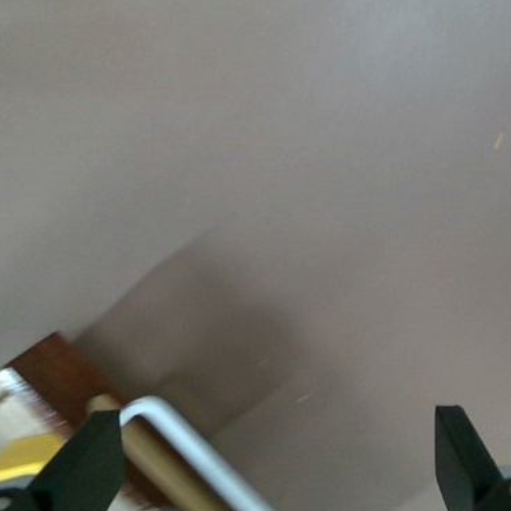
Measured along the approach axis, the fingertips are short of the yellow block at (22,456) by 20.3 centimetres.
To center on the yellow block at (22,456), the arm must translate left.
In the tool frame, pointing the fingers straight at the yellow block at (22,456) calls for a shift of 19.7 centimetres left and 13.1 centimetres down.
